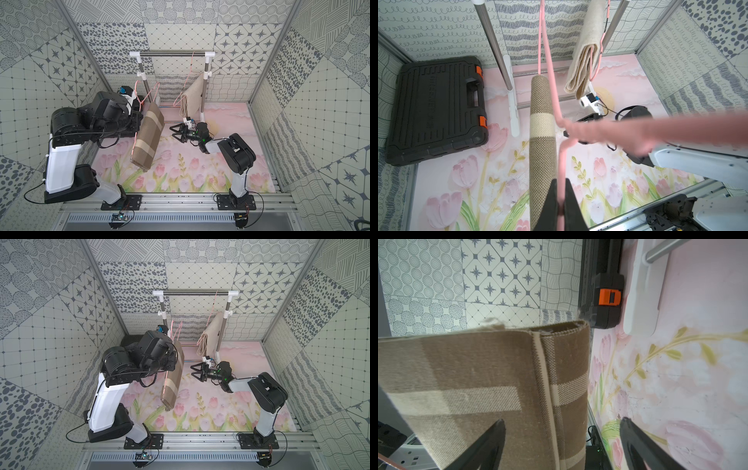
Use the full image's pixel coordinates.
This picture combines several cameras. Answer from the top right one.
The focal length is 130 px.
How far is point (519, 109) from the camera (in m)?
0.567
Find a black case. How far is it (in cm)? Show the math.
Pixel: (436, 108)
Edges: (429, 60), (438, 157)
Size in pixels = sqrt((438 - 429)^2 + (157 - 60)^2) = 97 px
Real size ≈ 37.0 cm
Depth = focal length * real size / size in pixels = 130 * 37.0 / 97 = 49.6 cm
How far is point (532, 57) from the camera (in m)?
0.691
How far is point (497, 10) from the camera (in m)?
0.469
